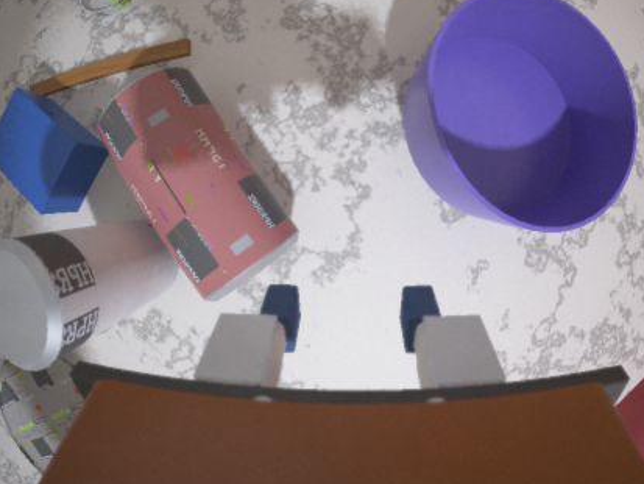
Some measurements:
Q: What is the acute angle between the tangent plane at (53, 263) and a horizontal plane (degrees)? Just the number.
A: 90
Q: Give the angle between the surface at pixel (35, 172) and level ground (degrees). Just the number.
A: 0
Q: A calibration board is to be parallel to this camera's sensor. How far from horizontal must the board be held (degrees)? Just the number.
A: 6
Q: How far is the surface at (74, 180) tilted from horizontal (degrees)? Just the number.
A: 90
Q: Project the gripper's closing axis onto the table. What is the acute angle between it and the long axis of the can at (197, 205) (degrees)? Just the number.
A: 55
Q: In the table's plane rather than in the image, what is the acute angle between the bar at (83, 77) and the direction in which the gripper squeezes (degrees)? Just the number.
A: 7
